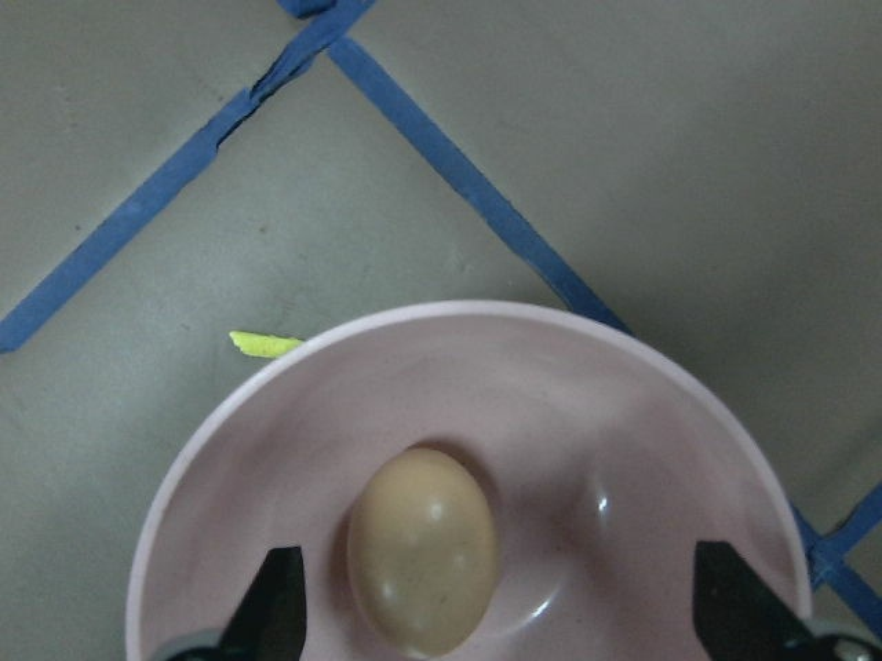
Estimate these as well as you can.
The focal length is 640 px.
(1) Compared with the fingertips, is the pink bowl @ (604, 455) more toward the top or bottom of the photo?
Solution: top
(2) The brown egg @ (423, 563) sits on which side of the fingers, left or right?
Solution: left
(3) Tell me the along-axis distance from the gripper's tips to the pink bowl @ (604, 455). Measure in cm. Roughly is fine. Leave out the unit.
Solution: 3
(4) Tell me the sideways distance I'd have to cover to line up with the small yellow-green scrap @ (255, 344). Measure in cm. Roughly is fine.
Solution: left 7
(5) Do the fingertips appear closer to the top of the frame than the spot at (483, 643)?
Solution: yes
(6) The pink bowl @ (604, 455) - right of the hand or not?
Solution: yes
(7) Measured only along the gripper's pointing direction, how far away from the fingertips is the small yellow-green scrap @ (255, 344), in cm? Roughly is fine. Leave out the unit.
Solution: 5
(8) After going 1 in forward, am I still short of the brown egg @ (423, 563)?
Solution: no
